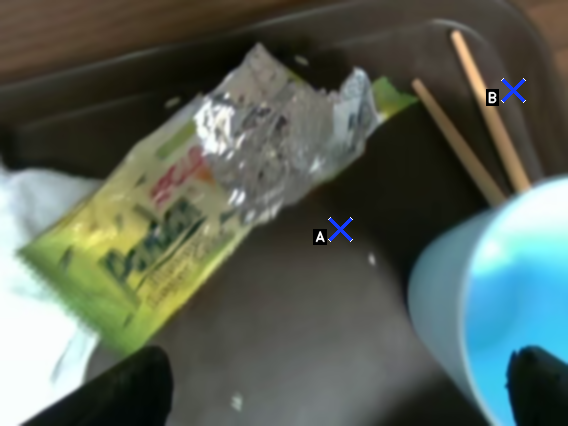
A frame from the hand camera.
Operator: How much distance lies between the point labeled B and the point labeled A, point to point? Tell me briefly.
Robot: Somewhere around 10.5 cm.
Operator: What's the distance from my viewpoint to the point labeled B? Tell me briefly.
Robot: It's roughly 20.2 cm from the lens.
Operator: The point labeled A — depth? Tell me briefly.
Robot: Around 19.8 cm.
